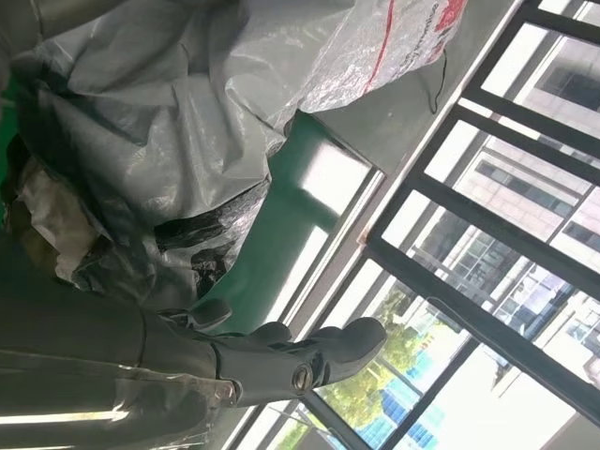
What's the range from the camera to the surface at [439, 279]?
2.49 meters

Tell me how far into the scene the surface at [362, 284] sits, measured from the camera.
2.64 meters

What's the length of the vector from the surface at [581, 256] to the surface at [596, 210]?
0.26 meters

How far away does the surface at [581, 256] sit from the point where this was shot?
2.24 meters

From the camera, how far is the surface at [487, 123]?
2.53 meters

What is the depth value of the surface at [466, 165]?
2.53 meters

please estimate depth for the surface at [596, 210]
2.25 meters

